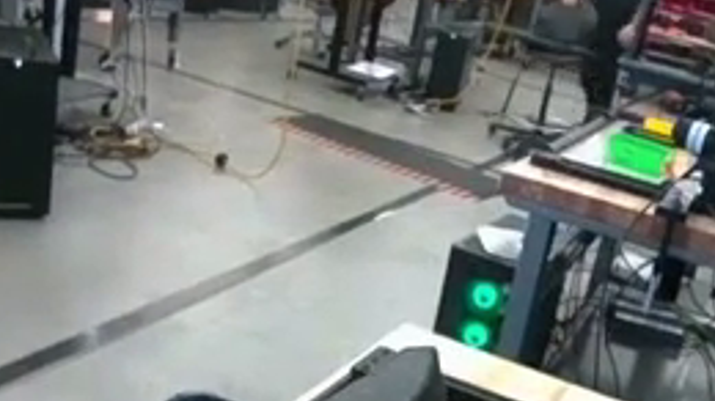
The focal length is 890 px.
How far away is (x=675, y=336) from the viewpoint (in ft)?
9.138

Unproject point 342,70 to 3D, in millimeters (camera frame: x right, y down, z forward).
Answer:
(-78, -918, 6481)

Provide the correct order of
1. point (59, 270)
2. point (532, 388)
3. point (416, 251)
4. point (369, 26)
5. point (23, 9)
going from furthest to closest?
point (369, 26) > point (23, 9) > point (416, 251) > point (59, 270) > point (532, 388)

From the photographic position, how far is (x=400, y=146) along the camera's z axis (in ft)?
18.060

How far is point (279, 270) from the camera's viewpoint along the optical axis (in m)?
3.476

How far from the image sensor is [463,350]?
0.942m

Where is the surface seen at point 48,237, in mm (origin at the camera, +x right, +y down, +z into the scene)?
(-1074, 138, 3435)

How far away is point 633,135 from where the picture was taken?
2267mm

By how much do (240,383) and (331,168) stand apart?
236.9 cm

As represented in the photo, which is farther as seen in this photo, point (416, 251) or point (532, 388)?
point (416, 251)

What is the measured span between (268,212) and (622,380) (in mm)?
1904

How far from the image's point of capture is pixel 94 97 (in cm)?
494.7

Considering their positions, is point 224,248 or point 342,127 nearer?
point 224,248

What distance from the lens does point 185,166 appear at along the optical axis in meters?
4.514

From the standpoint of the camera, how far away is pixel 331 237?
3.889 m

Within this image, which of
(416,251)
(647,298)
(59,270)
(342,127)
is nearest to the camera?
(647,298)

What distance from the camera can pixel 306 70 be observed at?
6817mm

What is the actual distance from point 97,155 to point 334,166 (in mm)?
1185

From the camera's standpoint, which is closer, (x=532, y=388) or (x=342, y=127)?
(x=532, y=388)

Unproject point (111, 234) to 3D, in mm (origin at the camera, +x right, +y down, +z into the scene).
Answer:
(-892, 133, 3555)

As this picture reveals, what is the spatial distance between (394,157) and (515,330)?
331.9cm

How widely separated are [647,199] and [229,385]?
1.356 m

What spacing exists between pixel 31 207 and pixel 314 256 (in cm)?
104.5
